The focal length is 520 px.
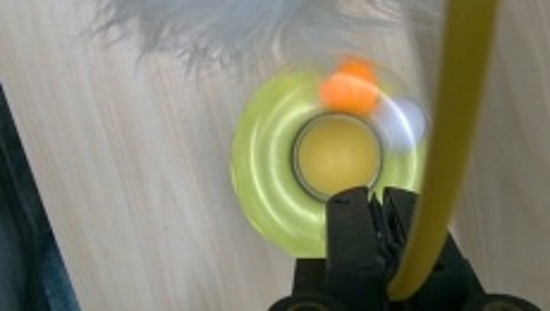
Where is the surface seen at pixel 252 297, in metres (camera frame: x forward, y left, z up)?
(0.281, 0.012, -0.078)

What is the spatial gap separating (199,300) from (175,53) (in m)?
0.130

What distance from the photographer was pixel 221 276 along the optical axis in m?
0.282

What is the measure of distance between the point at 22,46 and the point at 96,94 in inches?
1.65

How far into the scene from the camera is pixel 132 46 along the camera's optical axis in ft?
0.896

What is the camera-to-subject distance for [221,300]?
0.283 meters

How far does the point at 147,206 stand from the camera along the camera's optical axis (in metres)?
0.281

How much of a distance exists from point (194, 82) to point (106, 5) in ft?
0.183

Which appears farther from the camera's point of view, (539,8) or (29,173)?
(29,173)

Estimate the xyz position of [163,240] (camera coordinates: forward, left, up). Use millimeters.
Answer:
(282, 58, -46)

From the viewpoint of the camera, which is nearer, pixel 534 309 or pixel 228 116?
pixel 534 309

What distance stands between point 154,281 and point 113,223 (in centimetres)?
3.7

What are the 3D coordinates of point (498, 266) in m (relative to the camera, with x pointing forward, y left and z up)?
(0.270, -0.123, -0.061)

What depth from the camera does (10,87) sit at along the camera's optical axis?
0.279m

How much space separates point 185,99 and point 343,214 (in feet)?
0.590

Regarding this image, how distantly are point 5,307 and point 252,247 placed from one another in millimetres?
144

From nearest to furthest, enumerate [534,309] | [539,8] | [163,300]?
[534,309] → [539,8] → [163,300]

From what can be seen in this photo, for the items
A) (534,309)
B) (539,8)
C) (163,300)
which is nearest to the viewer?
(534,309)

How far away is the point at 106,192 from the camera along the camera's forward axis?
0.281 metres

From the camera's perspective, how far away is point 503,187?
0.266m

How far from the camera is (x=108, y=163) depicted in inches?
11.01

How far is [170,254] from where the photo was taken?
282 mm
